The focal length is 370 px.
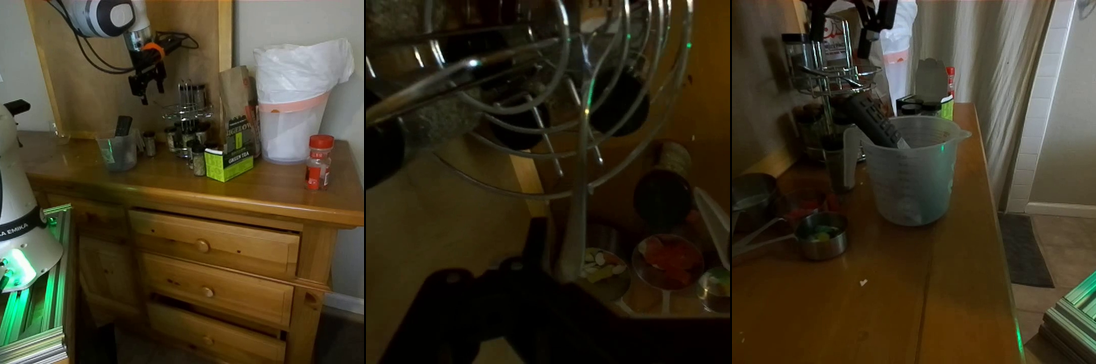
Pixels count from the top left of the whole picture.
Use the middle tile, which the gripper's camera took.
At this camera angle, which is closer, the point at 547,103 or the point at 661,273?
the point at 547,103

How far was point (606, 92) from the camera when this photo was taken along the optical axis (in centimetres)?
20.4

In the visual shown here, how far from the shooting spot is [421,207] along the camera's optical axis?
258mm

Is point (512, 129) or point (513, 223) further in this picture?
point (513, 223)

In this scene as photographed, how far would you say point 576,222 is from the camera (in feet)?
0.666

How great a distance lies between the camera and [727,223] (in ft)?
0.843

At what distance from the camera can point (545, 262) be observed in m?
0.128

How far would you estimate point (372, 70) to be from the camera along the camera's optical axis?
0.221m

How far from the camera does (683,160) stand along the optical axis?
315 millimetres

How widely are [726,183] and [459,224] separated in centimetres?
24.7

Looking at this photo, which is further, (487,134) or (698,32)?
(698,32)

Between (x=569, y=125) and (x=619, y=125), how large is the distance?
3.0cm

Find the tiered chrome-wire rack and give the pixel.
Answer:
(473,62)

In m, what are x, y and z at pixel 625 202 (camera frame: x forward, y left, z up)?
(0.391, -0.082, -0.021)

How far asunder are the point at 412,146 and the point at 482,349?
0.190 meters

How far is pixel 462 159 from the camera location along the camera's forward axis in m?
0.299

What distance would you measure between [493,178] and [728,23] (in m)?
0.234

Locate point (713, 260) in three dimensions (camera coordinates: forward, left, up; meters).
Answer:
(0.375, -0.172, -0.081)
